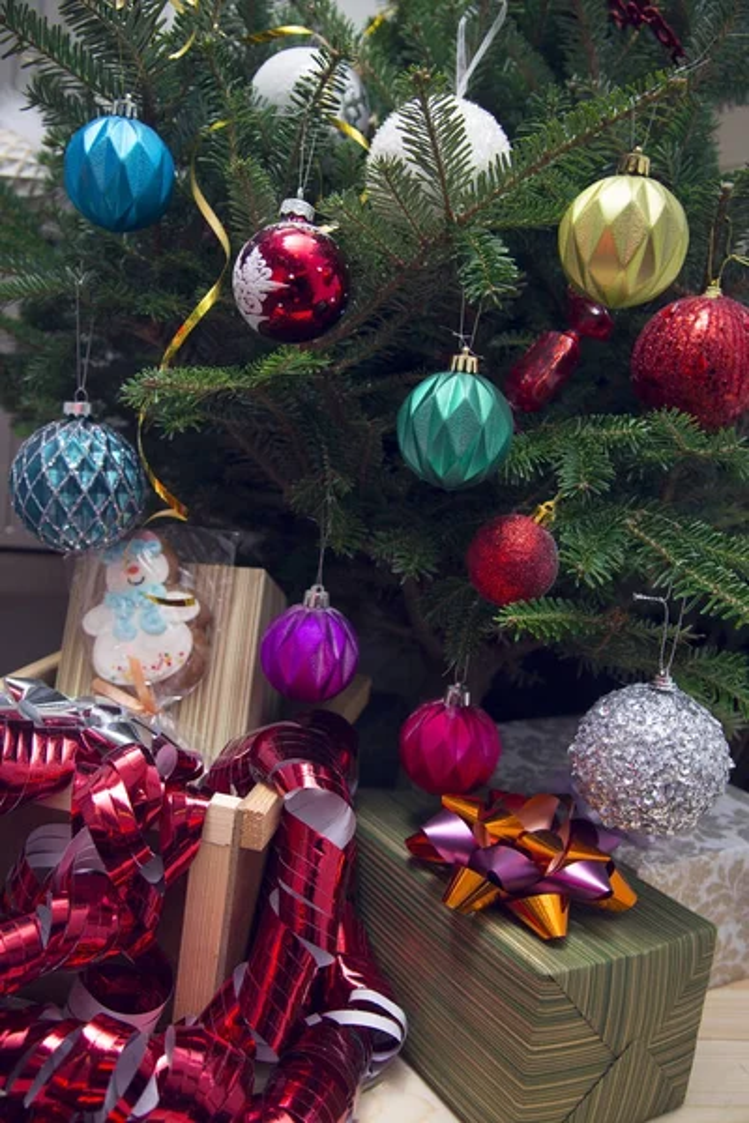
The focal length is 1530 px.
the red glitter ornament at pixel (291, 277) ↔ the gold faceted ornament at pixel (624, 236) distance ... 0.15 meters
the gold faceted ornament at pixel (624, 236) aperture needed ... 0.06 meters
width across the red glitter ornament at pixel (291, 277) ... 0.07 meters
